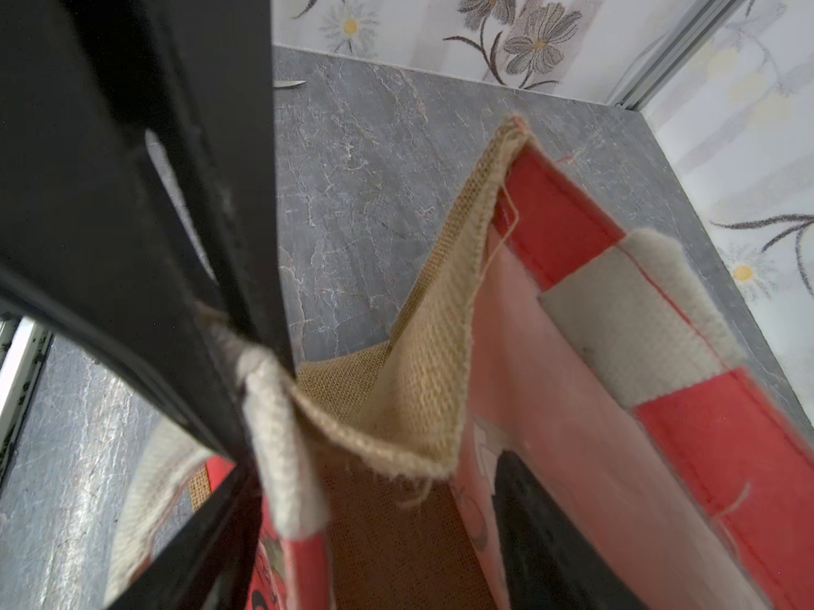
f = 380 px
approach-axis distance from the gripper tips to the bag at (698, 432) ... 0.7 cm.
